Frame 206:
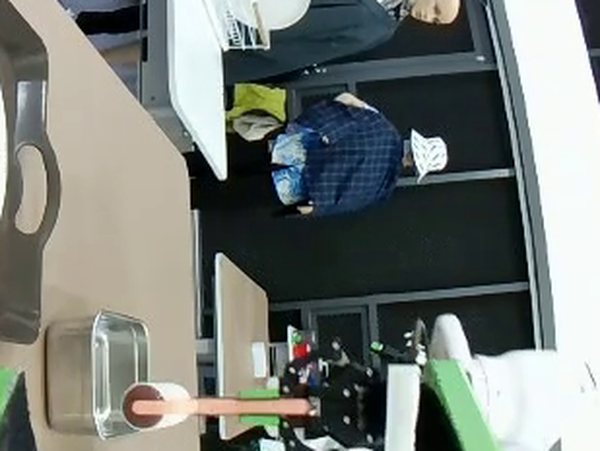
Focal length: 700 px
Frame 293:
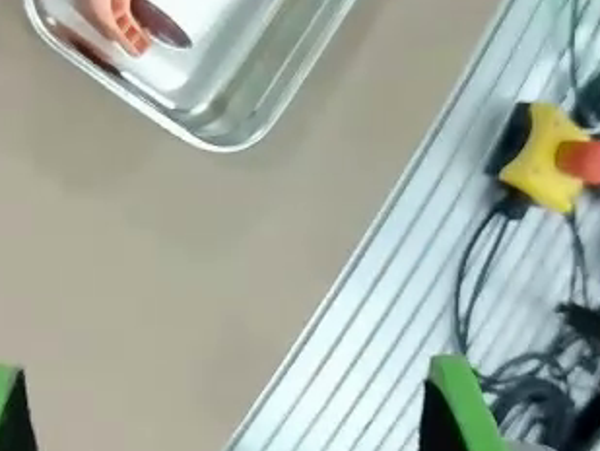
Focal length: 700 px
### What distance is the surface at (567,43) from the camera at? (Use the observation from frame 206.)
4.02 metres

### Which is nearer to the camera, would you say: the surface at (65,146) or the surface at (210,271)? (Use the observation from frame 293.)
the surface at (65,146)

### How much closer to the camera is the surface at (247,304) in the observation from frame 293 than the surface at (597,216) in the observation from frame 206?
3.38 metres

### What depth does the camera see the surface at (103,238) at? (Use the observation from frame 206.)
0.84 metres

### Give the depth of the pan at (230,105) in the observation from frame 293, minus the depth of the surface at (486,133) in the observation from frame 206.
-3.96 metres

